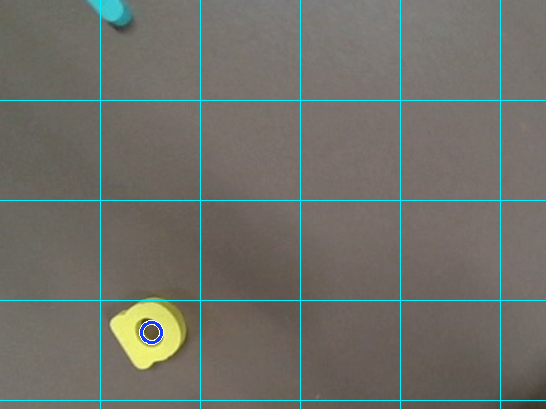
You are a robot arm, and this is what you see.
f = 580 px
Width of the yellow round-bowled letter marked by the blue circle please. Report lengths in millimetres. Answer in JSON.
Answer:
{"answer_mm": 28}
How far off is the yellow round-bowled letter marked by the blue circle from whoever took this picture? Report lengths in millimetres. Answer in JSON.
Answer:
{"answer_mm": 231}
